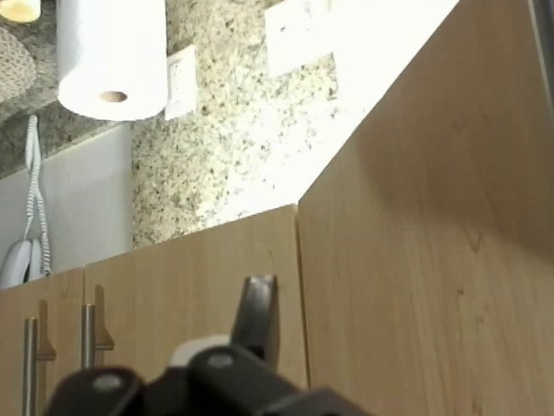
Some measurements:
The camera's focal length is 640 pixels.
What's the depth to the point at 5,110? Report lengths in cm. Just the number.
136.1

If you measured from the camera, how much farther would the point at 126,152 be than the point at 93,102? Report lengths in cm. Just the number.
19.0

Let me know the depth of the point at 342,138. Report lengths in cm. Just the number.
87.8

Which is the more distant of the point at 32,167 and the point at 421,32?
point at 32,167

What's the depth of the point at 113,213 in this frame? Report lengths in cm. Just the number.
117.2

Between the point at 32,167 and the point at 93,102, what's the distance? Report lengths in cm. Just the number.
41.5

